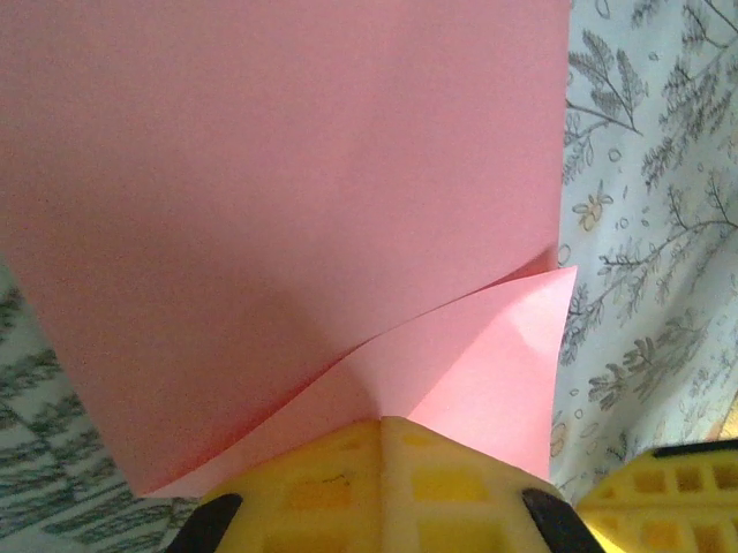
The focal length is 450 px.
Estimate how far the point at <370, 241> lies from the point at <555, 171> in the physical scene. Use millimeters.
55mm

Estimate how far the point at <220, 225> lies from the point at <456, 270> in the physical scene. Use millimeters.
50mm

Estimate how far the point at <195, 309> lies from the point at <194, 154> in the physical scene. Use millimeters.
22mm

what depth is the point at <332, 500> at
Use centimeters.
6.2cm

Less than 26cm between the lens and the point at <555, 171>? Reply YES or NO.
YES

